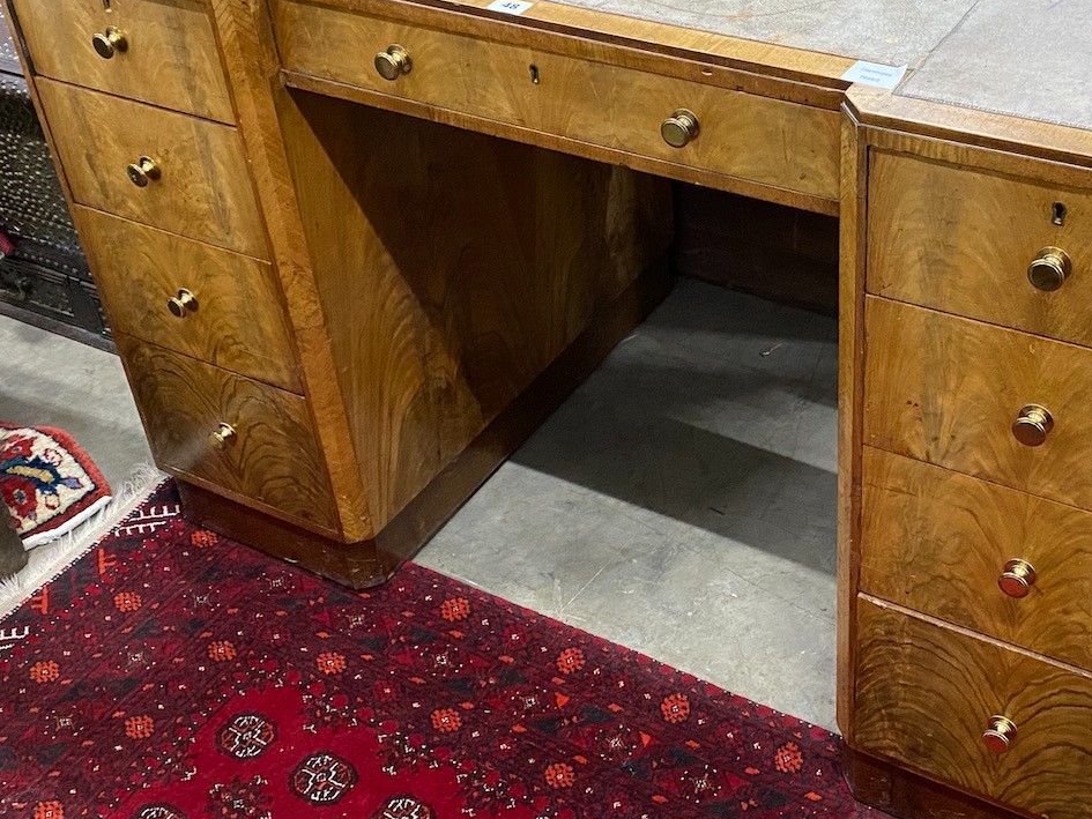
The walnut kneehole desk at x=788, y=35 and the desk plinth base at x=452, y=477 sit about 89.7 centimeters from each other.
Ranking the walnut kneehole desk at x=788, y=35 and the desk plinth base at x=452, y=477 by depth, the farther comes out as the desk plinth base.
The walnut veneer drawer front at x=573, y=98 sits 195.7 centimeters from the camera.
